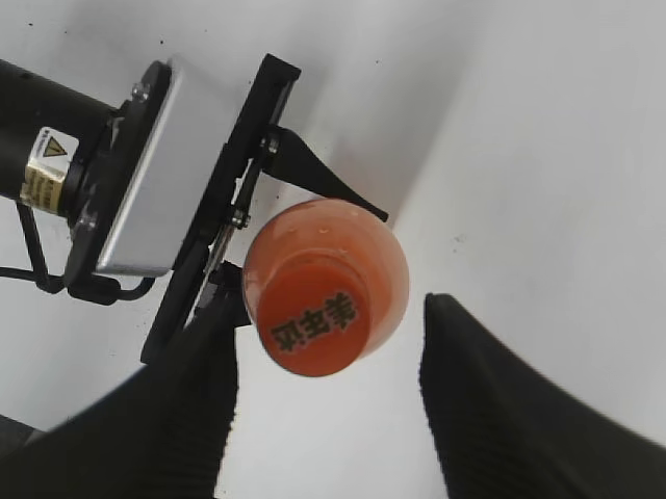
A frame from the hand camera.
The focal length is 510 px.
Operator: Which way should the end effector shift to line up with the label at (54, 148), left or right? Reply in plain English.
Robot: To reach the label at (54, 148), the hand has to go left.
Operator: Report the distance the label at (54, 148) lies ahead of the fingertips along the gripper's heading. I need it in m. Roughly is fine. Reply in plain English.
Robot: The gripper's remaining advance to be level with the label at (54, 148) is 0.11 meters.
